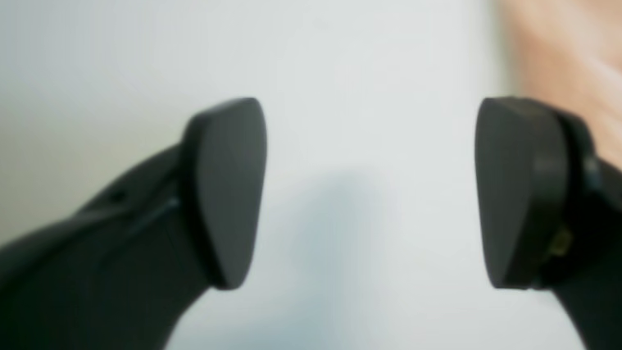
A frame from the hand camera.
The camera sees the spot at pixel (251, 83) at a depth of 20.4 cm.
When the spot at pixel (93, 77) and the spot at pixel (442, 289) are compared by distance to the camera, the closer is the spot at pixel (442, 289).
The vector from the spot at pixel (439, 15) to the spot at pixel (93, 77) has a length of 17.3 cm.
The depth of the spot at pixel (552, 148) is 7.3 cm.
The distance between the lens and the spot at pixel (439, 15) is 17.1 cm.
From the lens, the spot at pixel (232, 310) is about 20.1 cm away.
The straight-line distance between the spot at pixel (232, 310) and the spot at pixel (251, 83) is 9.9 cm.
